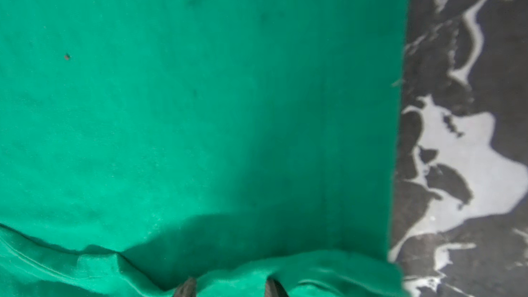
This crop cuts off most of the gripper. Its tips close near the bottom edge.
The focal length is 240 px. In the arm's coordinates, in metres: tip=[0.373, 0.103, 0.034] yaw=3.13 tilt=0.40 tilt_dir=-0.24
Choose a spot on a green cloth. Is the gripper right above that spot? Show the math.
Green cloth: at (194, 150)
Spot straight below the gripper: (249, 256)
Error right in the image ≈ -0.026 m
Error up in the image ≈ 0.047 m
Image right, in the arm's axes = (cos(yaw), sin(yaw)) = (cos(3.13), sin(3.13)) = (-1.000, 0.012)
Image up, in the arm's axes = (-sin(yaw), cos(yaw)) = (-0.012, -1.000)
Move = error right * image right + error up * image up = -0.026 * (-1.000, 0.012) + 0.047 * (-0.012, -1.000) = (0.025, -0.047) m
Goal = tip + move = (0.373, 0.103) + (0.025, -0.047) = (0.398, 0.056) m
Length of the move = sqrt(0.025^2 + (-0.047)^2) = 0.053 m
Lined up (within 0.02 m)? 0.053 >= 0.02, so no
